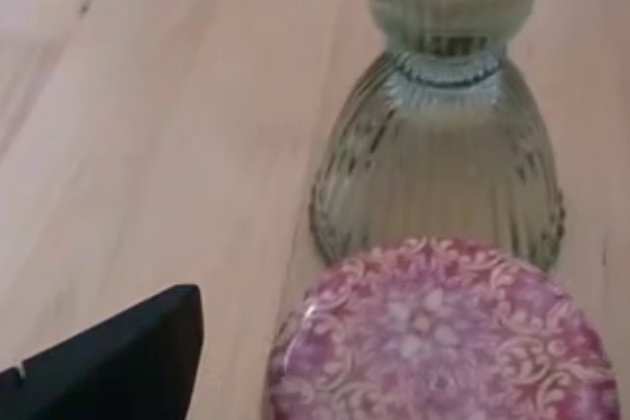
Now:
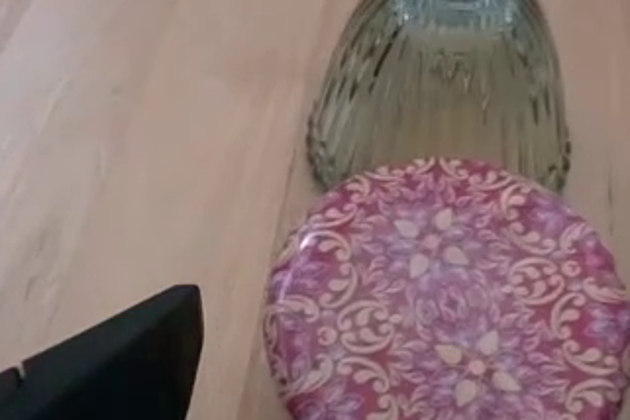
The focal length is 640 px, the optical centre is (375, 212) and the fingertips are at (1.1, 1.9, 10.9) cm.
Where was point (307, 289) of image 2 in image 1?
[303, 371]
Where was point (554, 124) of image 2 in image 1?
[545, 194]
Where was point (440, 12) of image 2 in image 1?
[430, 98]
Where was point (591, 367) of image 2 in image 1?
out of view
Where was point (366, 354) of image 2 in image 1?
out of view
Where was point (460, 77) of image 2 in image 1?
[450, 156]
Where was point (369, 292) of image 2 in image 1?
[363, 373]
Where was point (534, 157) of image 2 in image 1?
[527, 228]
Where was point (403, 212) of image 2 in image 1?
[395, 294]
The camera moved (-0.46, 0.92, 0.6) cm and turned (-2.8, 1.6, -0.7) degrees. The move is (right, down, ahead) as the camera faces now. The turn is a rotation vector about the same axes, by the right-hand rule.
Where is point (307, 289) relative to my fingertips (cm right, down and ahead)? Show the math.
In image 1: (303, 371)
Lens distortion: small
With the camera's turn undone = (303, 371) rotated by (2.8, -1.6, 0.7) degrees = (284, 338)
Disparity in y = 338 − 289 = 49 px
Pixels from centre = 338 − 212 = 126 px
Depth = (focal length × move down − pixels from centre × move ahead) / disparity = (640 × 0.92 − 126 × 0.6) / 49 = (588.8 − 75.6) / 49 = 513.2 / 49 = 10.5 cm
Right of the camera = (x − centre x) × depth / focal length = (307 − 375) × 10.5 / 640 = -1.1 cm
Down from the camera = (y − centre y) × depth / focal length = (289 − 212) × 10.5 / 640 = 1.3 cm
From the fingertips = (right, down, depth) − fingertips = (-1.1, 1.3, 10.5) − (1.1, 1.9, 10.9) = (-2.2, -0.6, -0.4) cm
Would the fingertips close on that exact spot? maybe
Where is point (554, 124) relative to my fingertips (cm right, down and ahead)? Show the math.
In image 1: (545, 194)
Lens distortion: small
With the camera's turn undone = (545, 194) rotated by (2.8, -1.6, 0.7) degrees = (527, 165)
Disparity in y = 165 − 124 = 41 px
Pixels from centre = 165 − 212 = -47 px
Depth = (focal length × move down − pixels from centre × move ahead) / disparity = (640 × 0.92 − (-47) × 0.6) / 41 = (588.8 − (-28.2)) / 41 = 617 / 41 = 15.0 cm
Right of the camera = (x − centre x) × depth / focal length = (554 − 375) × 15.0 / 640 = 4.2 cm
Down from the camera = (y − centre y) × depth / focal length = (124 − 212) × 15.0 / 640 = -2.1 cm
From the fingertips = (right, down, depth) − fingertips = (4.2, -2.1, 15.0) − (1.1, 1.9, 10.9) = (3.1, -4.0, 4.1) cm
Would the fingertips close on that exact spot? no
